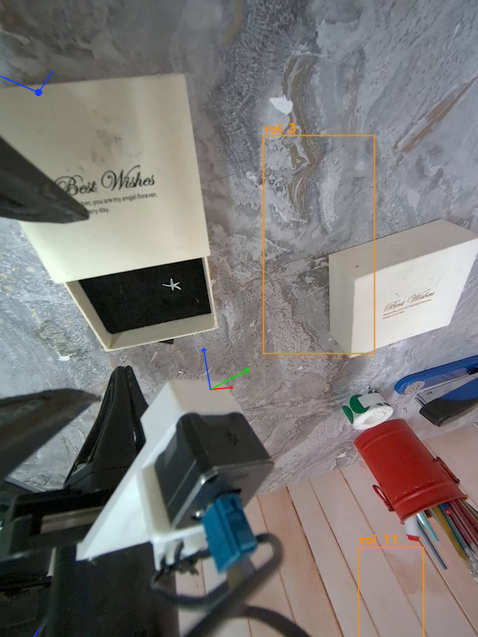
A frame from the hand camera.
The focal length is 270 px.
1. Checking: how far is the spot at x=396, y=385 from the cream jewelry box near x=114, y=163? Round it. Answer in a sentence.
The vector from the spot at x=396, y=385 to the cream jewelry box near x=114, y=163 has a length of 0.39m.
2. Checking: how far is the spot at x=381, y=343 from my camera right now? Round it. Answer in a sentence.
Seen from the camera, the spot at x=381, y=343 lies at a depth of 0.24m.
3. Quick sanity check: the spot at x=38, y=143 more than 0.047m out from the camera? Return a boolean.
true
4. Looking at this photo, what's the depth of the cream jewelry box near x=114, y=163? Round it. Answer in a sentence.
In camera coordinates, the cream jewelry box near x=114, y=163 has a depth of 0.11m.
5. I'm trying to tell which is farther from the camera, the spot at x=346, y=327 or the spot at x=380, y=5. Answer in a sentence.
Of the two, the spot at x=346, y=327 and the spot at x=380, y=5, the farther is the spot at x=346, y=327.
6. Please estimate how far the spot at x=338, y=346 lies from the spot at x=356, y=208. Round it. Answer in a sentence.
The real-world distance between the spot at x=338, y=346 and the spot at x=356, y=208 is approximately 0.15m.
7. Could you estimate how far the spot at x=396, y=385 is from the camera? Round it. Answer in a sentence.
Measured from the camera, the spot at x=396, y=385 is 0.37m away.
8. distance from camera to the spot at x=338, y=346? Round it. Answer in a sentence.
The estimated depth of the spot at x=338, y=346 from the camera is 0.29m.
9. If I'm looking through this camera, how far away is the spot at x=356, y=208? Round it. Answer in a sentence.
The range from the camera to the spot at x=356, y=208 is 0.19m.
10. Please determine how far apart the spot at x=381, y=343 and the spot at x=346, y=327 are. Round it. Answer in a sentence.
The spot at x=346, y=327 lies at a distance from the spot at x=381, y=343 of about 0.04m.
